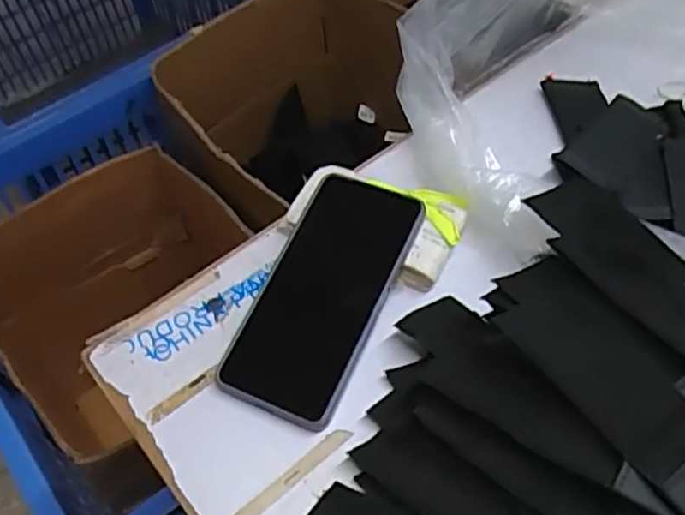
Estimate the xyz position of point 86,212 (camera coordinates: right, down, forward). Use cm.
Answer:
(-38.6, -6.7, 101.3)

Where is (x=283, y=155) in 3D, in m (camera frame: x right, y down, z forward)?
(-0.106, -0.185, 1.213)

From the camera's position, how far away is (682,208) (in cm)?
45.6

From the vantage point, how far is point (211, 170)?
0.912 m

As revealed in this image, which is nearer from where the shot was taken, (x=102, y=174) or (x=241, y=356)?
(x=241, y=356)

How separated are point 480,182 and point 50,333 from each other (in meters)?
0.853

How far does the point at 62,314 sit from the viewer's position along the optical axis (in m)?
1.073

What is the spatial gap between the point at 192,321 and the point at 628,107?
371mm

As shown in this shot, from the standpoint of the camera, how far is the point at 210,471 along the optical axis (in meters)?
0.387

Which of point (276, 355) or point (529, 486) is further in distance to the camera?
point (276, 355)

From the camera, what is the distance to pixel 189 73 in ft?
3.671

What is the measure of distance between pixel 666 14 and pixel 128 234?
32.37 inches

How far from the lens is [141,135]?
3.474 feet

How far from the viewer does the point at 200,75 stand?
1128 mm

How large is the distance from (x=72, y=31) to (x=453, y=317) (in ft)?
5.159

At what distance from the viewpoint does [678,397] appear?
304 mm

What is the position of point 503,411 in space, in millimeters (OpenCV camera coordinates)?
(82, 78, 338)

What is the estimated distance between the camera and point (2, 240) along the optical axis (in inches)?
38.31

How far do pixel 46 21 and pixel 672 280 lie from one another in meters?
1.591

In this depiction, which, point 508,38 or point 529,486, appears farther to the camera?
point 508,38

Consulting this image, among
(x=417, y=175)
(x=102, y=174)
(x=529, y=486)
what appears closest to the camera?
(x=529, y=486)

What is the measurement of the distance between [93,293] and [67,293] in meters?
0.042

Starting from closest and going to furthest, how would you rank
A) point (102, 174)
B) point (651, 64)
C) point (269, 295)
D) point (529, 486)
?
point (529, 486) < point (269, 295) < point (651, 64) < point (102, 174)
